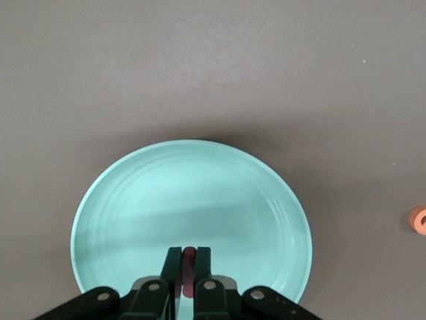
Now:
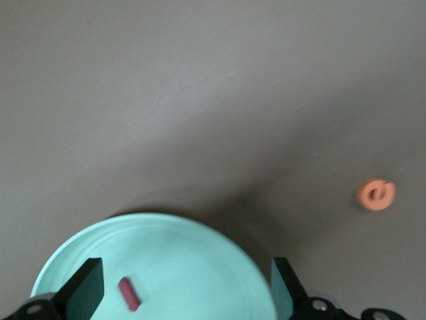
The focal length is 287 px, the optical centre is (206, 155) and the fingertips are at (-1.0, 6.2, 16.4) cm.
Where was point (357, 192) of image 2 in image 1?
[411, 212]
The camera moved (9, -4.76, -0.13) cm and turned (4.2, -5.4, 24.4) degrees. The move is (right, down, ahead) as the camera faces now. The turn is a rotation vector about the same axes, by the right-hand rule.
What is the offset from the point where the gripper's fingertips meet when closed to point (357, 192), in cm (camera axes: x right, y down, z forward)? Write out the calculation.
In image 1: (411, 212)
Lens distortion: small
With the camera's turn undone = (411, 212) rotated by (-4.2, 5.4, -24.4) degrees = (466, 135)
Shift in x = 466 - 357 = 109 px
Pixels from centre = 466 - 206 = 260 px
Depth = (focal length * move right - pixels from centre * move ahead) / shift = (287 * 9 - 260 * (-0.13)) / 109 = (2583 - (-33.8)) / 109 = 2616.8 / 109 = 24.0 cm
Right of the camera = (x - centre x) * depth / focal length = (357 - 206) * 24.0 / 287 = 12.6 cm
Down from the camera = (y - centre y) * depth / focal length = (192 - 155) * 24.0 / 287 = 3.1 cm
From the fingertips = (right, down, depth) - fingertips = (12.6, 3.1, 24.0) - (-1.0, 6.2, 16.4) = (13.6, -3.1, 7.6) cm
Between the fingers? no
